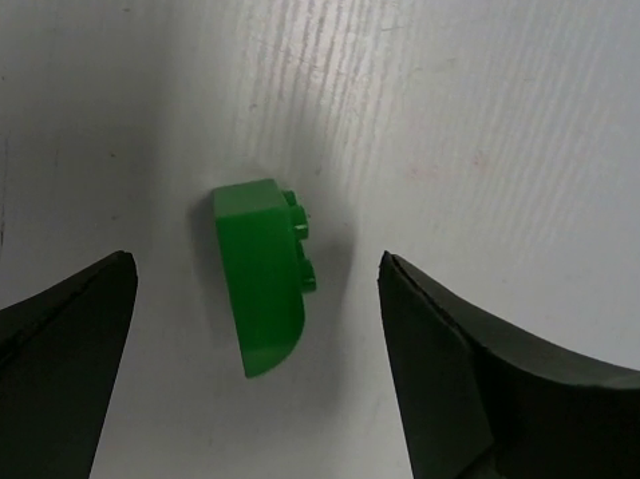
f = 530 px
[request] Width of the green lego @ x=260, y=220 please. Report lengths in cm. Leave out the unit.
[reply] 2.5
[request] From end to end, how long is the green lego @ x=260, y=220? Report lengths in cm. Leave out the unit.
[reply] 5.1
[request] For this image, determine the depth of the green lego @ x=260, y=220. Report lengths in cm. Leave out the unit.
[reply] 13.5
